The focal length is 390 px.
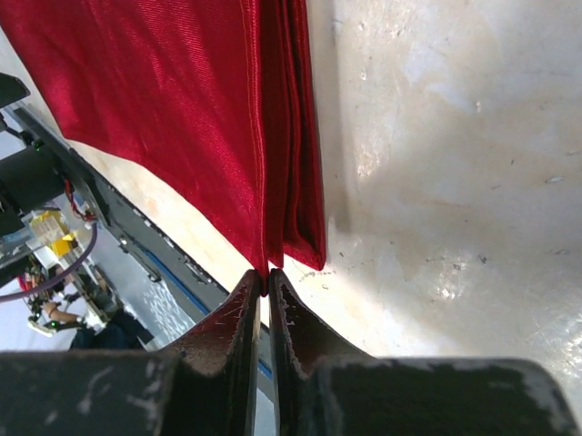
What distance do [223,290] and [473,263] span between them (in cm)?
20.6

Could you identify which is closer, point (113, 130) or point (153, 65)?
point (153, 65)

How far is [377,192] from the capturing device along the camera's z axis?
0.113 metres

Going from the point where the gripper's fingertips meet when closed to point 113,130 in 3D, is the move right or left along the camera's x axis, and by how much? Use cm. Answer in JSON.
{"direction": "left", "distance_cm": 10.0}

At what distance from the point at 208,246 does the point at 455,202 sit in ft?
0.597

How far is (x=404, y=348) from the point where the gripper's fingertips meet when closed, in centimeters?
6.0

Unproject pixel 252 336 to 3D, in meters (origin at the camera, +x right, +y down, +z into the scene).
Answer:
(-0.008, 0.025, 0.083)

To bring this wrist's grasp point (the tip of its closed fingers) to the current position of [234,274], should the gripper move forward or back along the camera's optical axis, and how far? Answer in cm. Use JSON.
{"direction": "forward", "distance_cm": 9.6}

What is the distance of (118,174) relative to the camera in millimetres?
314

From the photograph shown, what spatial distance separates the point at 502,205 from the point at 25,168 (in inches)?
18.30

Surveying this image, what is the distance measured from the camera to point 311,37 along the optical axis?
9.9 cm

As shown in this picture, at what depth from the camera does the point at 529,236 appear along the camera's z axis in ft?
0.286

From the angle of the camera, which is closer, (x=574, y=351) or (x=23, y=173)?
(x=574, y=351)

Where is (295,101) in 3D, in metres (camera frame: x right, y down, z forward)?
(0.001, -0.033, 0.112)

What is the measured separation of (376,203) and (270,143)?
37 millimetres

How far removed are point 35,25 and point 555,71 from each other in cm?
26.2

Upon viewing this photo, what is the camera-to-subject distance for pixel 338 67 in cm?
9.8

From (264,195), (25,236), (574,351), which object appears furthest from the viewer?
(25,236)

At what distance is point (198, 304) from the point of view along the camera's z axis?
0.341 m

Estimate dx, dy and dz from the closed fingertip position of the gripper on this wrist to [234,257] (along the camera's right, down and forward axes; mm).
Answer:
(-23, 1, 79)

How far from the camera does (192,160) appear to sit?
183 millimetres

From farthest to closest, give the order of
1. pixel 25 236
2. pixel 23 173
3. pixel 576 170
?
pixel 25 236
pixel 23 173
pixel 576 170

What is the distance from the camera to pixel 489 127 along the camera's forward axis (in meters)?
0.080

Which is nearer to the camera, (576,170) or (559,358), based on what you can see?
(576,170)

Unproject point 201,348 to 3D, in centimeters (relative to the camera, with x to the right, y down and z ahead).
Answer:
(-1.7, 2.5, 7.4)

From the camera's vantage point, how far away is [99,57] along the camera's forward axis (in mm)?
198

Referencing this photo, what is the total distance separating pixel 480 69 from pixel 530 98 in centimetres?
1.0
